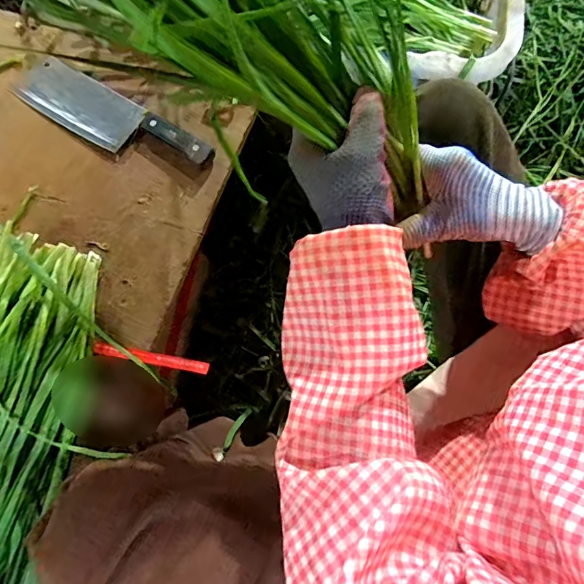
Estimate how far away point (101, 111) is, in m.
0.499
